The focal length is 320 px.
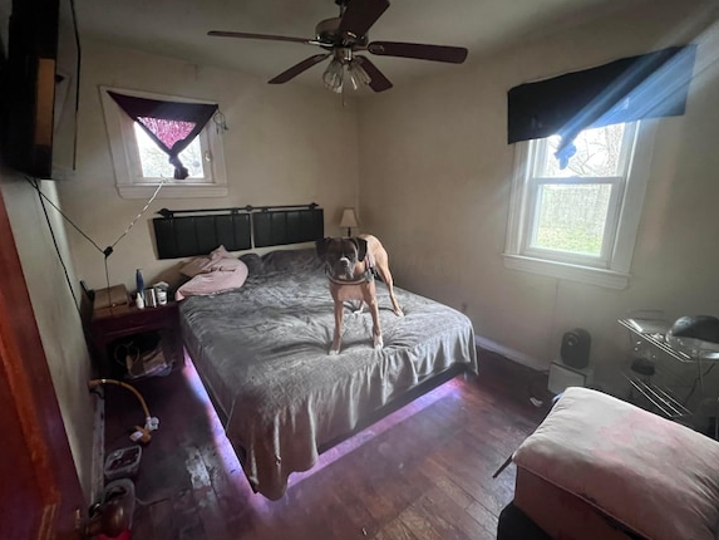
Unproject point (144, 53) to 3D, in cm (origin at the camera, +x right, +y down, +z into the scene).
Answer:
(-177, -180, 271)

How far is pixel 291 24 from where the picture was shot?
2165 millimetres

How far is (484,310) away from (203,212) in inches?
114

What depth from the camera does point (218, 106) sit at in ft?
10.2

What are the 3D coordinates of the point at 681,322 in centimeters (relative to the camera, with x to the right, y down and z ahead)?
(153, 25, 145)

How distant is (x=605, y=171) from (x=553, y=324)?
119 cm

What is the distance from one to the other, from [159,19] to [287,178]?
5.63 feet

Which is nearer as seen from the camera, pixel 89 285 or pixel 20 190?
pixel 20 190

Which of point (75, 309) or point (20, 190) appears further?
point (75, 309)

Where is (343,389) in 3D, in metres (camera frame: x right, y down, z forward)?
(-0.08, 0.63, 1.70)

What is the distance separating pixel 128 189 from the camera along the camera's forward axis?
9.29ft

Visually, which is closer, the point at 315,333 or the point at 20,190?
the point at 20,190

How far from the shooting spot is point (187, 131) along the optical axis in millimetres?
2990

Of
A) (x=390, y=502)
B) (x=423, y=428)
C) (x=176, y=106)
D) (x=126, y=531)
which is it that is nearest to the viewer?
(x=126, y=531)

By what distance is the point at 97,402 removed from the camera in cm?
222

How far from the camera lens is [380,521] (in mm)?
1510

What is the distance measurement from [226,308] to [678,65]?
3328 mm

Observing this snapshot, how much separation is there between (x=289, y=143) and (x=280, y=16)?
1554mm

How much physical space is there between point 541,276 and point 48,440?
2.80 meters

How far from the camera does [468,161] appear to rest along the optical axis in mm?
2867

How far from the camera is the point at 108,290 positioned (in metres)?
2.82

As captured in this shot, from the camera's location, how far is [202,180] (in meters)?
3.18

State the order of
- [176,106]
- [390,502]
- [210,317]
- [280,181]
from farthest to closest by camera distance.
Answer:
[280,181], [176,106], [210,317], [390,502]
